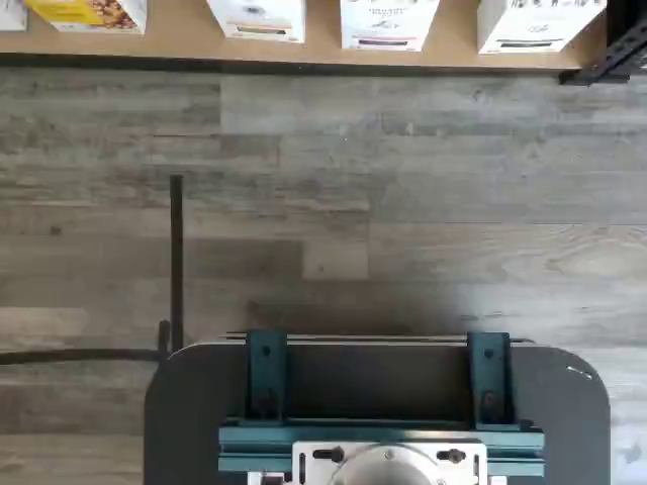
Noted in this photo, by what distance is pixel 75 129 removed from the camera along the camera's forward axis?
39.47 inches

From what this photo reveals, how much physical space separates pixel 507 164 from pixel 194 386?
0.609 m

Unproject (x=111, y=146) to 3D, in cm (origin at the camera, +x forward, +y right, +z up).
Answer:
(100.0, -36.0, 17.5)

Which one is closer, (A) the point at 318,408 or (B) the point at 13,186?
(A) the point at 318,408

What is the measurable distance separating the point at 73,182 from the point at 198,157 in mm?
208

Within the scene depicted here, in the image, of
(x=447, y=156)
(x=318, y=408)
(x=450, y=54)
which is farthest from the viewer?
(x=447, y=156)

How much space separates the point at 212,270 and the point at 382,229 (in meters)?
0.285

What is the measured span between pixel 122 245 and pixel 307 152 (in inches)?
13.30

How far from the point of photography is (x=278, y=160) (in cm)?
99.5

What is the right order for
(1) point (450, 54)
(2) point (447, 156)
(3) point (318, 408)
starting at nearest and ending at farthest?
(3) point (318, 408) < (1) point (450, 54) < (2) point (447, 156)

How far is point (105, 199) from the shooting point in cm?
99.9

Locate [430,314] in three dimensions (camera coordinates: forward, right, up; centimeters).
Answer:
(98.1, 15.8, -9.9)

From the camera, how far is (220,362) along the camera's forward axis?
2.199ft

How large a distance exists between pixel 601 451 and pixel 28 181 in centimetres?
91.8

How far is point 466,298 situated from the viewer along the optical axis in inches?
38.57

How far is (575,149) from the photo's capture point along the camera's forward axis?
38.69 inches

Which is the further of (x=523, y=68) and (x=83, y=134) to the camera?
(x=83, y=134)

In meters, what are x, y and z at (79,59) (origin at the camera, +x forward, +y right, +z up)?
(0.973, -0.401, 0.308)

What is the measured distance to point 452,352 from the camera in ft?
2.162

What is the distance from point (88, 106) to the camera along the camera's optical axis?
100.3cm

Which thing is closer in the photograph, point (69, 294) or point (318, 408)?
point (318, 408)

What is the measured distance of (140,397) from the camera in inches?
39.04

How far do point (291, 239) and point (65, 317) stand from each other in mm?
389
